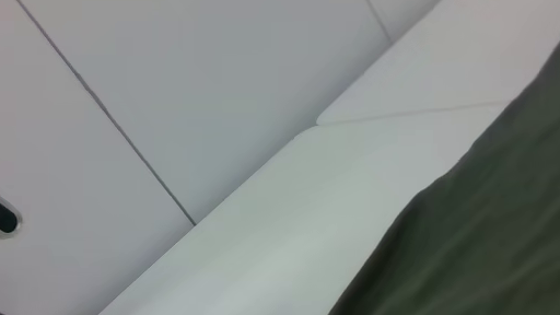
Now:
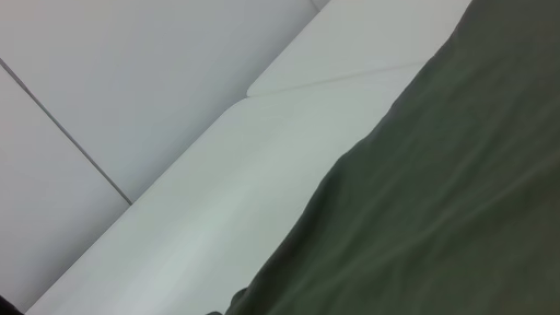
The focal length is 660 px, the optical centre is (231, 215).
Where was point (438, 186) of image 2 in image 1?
[524, 231]
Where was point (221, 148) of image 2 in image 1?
[289, 174]
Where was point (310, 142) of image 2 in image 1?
[383, 175]
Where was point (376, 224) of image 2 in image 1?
[457, 266]
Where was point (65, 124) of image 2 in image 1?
[137, 142]
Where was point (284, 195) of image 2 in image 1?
[356, 227]
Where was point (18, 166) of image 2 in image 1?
[90, 181]
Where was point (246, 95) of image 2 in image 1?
[316, 123]
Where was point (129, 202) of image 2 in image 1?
[193, 223]
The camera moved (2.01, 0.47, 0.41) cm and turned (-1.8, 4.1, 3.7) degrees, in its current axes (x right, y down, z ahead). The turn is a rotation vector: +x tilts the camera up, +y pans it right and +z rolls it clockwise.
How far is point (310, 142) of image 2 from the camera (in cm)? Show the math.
In image 1: (383, 175)
Lens distortion: small
Without the rotation = (383, 175) rotated by (1.8, -4.1, -3.7) degrees = (331, 147)
Shift in x = 331 − 310 = 21 px
Pixels from centre = 331 − 231 = 100 px
Depth = (focal length × move right − pixels from centre × move ahead) ÷ shift = (660 × 2.01 − 100 × 0.41) ÷ 21 = (1326.6 − 41) ÷ 21 = 1285.6 ÷ 21 = 61.2 cm
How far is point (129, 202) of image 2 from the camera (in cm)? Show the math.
In image 1: (193, 223)
Lens distortion: small
Without the rotation = (193, 223) rotated by (1.8, -4.1, -3.7) degrees = (145, 206)
Shift in x = 145 − 129 = 16 px
Pixels from centre = 145 − 231 = -86 px
Depth = (focal length × move right − pixels from centre × move ahead) ÷ shift = (660 × 2.01 − (-86) × 0.41) ÷ 16 = (1326.6 − (-35.26)) ÷ 16 = 1361.86 ÷ 16 = 85.1 cm
